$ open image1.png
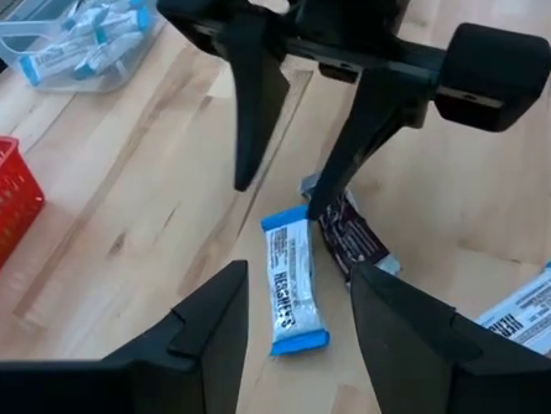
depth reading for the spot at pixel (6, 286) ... 276 millimeters
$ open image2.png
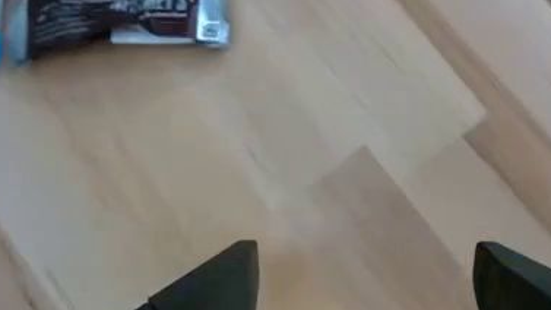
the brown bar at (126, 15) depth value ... 190 millimeters
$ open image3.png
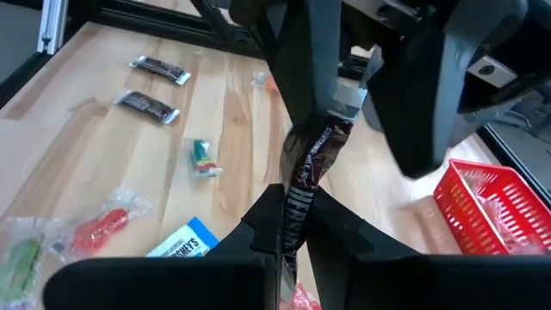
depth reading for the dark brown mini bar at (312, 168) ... 83 millimeters
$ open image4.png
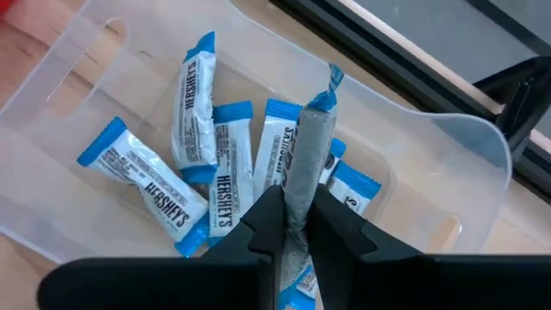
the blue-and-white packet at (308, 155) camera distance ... 83 millimeters
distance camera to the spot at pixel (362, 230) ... 70 millimeters
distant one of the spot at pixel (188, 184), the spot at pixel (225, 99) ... The spot at pixel (225, 99)
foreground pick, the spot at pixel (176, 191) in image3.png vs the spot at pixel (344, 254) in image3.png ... The spot at pixel (344, 254) in image3.png
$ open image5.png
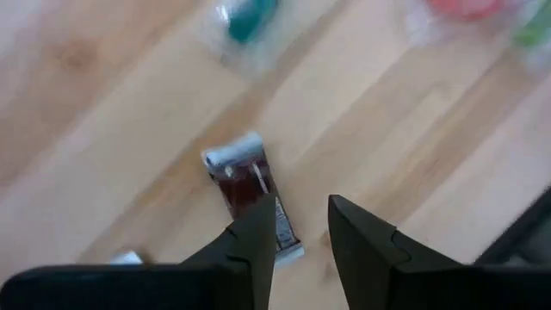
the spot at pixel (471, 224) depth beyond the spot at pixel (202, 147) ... 38 millimeters
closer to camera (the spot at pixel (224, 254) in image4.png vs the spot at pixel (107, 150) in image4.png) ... The spot at pixel (224, 254) in image4.png
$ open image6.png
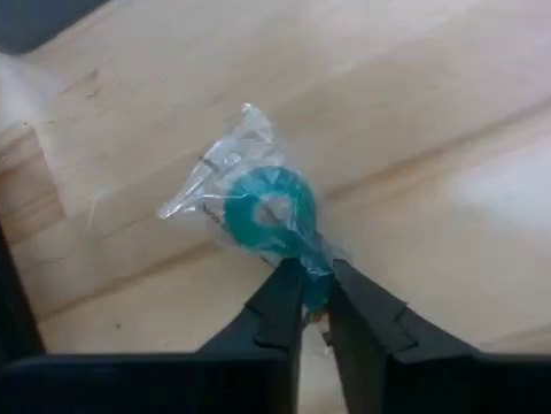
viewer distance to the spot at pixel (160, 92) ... 127 millimeters
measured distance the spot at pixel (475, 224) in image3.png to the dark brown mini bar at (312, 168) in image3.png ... 320 millimeters
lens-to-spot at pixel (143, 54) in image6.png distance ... 128 millimeters
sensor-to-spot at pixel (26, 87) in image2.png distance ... 208 millimeters
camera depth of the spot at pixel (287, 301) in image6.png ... 76 millimeters
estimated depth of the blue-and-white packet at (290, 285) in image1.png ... 223 millimeters
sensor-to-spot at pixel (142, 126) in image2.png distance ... 194 millimeters
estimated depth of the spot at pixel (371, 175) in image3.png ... 380 millimeters
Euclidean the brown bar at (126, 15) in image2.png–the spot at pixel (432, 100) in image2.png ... 119 millimeters
